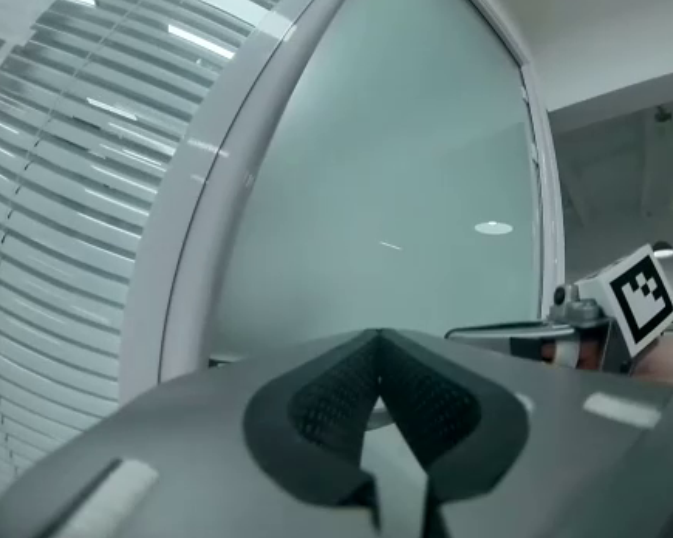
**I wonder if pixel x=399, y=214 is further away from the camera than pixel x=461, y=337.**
yep

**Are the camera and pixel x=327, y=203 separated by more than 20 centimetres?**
yep

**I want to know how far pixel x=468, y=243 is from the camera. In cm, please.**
39.9 centimetres

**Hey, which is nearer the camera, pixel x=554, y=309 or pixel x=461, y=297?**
pixel x=554, y=309

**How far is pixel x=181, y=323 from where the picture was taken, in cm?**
17.8 centimetres

